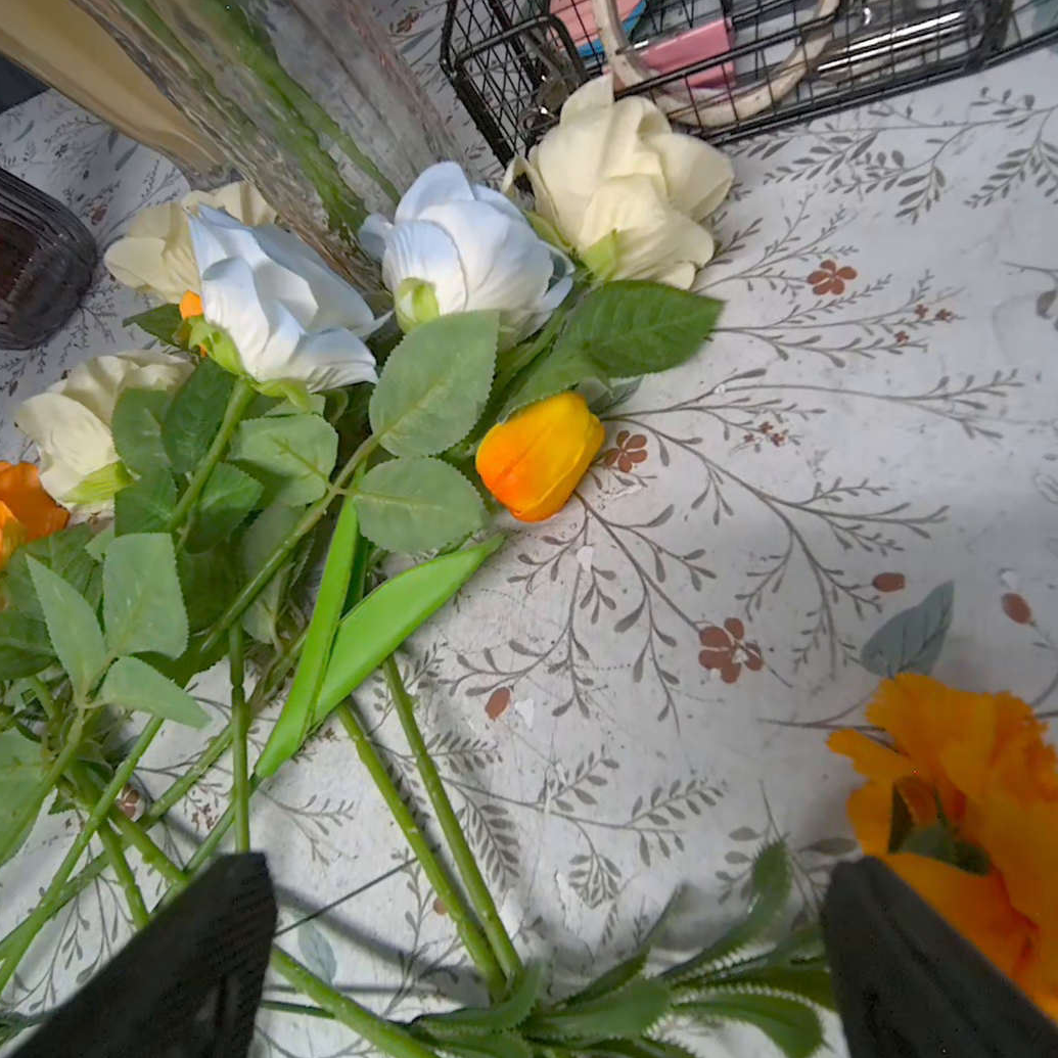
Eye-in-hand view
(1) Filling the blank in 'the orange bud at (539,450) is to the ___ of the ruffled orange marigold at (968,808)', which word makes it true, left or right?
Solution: left
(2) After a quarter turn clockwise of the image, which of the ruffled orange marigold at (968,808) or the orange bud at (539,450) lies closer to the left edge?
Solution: the ruffled orange marigold
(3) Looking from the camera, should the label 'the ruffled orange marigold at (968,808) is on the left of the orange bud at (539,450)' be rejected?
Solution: yes
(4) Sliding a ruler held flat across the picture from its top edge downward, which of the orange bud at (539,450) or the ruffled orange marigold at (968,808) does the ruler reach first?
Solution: the orange bud
